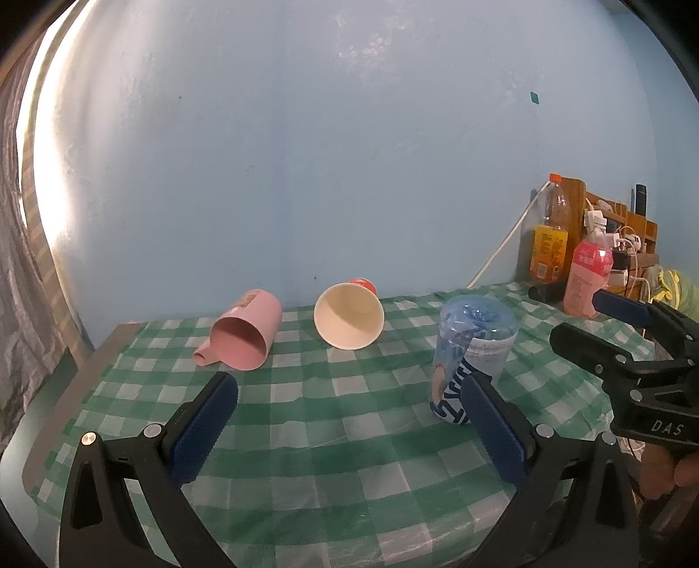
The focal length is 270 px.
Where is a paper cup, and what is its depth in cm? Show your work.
Location: (348, 315)
Edge pixels: (337, 283), (359, 348)
Apparent size = √((359 - 337)² + (348 - 283)²) = 69 px
Real size ≈ 9.1 cm
Depth = focal length × real size / apparent size = 270 × 9.1 / 69 = 35.6 cm
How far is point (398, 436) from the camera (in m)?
0.214
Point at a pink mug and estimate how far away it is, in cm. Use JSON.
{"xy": [243, 331], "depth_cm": 33.3}
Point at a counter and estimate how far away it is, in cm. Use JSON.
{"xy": [305, 437], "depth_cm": 21.5}
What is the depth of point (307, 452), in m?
0.198
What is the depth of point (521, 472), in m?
0.049
